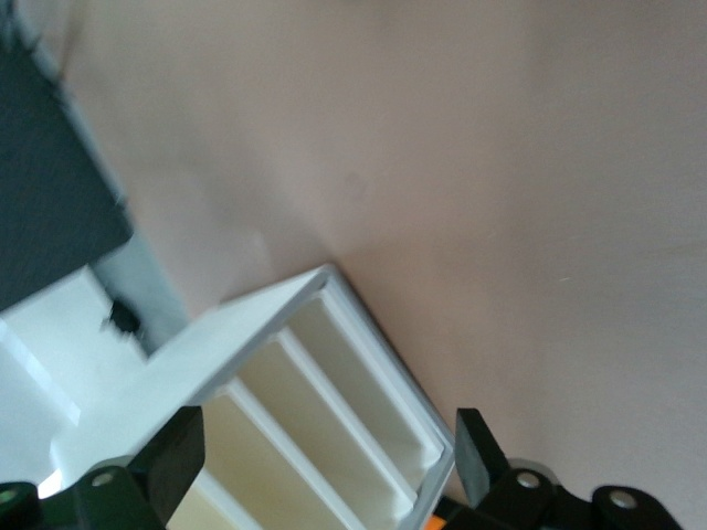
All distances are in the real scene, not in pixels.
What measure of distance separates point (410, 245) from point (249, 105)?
0.200 m

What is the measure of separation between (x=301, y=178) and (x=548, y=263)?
23.4cm

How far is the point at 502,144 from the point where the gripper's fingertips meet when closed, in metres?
0.211

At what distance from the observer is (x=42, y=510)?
0.099 meters

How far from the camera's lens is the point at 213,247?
1.975 feet

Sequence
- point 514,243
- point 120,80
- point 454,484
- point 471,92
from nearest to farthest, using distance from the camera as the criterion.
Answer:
point 471,92, point 514,243, point 120,80, point 454,484

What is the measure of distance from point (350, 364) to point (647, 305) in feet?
1.018

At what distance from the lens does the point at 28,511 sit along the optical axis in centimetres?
9.6

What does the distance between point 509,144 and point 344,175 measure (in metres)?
0.151

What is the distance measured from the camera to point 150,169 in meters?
0.585

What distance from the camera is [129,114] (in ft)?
1.759

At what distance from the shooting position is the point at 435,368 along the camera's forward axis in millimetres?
455

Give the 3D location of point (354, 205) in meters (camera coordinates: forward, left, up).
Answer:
(0.392, 0.003, 0.058)

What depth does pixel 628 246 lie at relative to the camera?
266 millimetres

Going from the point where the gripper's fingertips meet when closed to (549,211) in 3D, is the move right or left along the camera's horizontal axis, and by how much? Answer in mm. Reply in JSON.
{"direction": "right", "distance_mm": 139}

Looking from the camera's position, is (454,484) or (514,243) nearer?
(514,243)

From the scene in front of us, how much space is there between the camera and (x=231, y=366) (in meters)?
0.361

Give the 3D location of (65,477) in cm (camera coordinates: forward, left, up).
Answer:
(35.7, 24.5, -17.5)

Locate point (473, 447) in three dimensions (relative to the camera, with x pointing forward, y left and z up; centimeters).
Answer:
(12.7, -3.5, -5.3)

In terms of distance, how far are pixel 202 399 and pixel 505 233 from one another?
0.269 metres

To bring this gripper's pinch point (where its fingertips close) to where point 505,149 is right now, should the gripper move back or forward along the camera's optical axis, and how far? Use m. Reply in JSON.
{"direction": "forward", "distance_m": 0.115}

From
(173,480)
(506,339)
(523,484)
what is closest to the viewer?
(523,484)

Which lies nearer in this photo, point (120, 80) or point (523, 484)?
point (523, 484)

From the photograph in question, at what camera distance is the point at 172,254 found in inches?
27.79

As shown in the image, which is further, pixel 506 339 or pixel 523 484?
pixel 506 339

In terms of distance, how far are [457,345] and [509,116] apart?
0.736ft

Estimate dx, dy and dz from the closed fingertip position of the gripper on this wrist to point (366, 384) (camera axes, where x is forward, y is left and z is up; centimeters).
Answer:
(34.3, -2.1, -7.4)
